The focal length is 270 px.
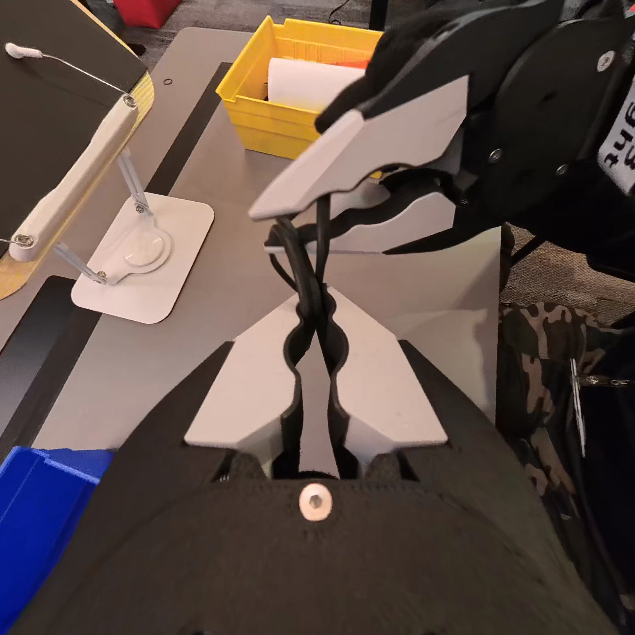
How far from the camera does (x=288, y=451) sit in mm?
333

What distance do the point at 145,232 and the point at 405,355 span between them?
1.625 ft

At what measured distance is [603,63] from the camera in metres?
0.101

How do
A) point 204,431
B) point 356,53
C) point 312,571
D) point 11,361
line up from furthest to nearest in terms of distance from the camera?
point 356,53 > point 11,361 > point 204,431 > point 312,571

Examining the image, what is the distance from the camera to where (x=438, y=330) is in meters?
0.379

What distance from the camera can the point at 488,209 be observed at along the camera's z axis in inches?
5.44

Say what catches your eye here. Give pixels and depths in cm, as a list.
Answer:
- white stand (141,264): 41.9 cm
- yellow bin (271,127): 44.1 cm
- blue bin (41,508): 28.6 cm
- tilted dark board (51,86): 26.6 cm

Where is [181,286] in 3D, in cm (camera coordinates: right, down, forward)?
(-21.1, -4.7, 41.3)

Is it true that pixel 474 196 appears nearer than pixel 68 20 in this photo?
Yes

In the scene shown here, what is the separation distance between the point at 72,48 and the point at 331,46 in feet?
1.319

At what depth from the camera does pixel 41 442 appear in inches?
13.72

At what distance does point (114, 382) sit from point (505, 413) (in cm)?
55.8

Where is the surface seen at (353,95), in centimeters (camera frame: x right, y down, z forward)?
(1.7, -10.2, 12.2)

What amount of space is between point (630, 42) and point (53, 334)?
605 mm

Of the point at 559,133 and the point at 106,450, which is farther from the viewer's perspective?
the point at 106,450

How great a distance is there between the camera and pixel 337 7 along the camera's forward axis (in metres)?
1.910

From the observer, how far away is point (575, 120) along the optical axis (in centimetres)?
11.4

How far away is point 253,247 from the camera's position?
1.432ft
